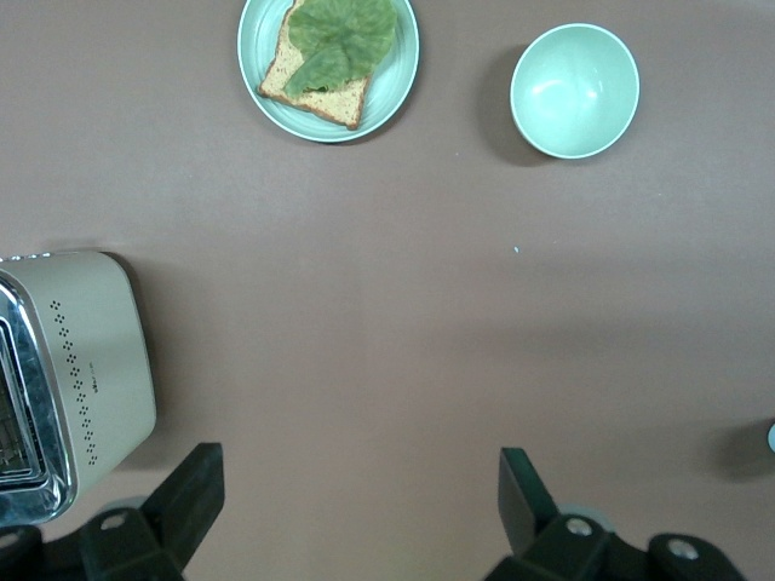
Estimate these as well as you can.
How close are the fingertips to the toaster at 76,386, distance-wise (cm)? 41.3
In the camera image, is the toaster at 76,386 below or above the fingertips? above
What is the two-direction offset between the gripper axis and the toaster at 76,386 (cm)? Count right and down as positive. (-29.5, 5.1)
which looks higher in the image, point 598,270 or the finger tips point 598,270
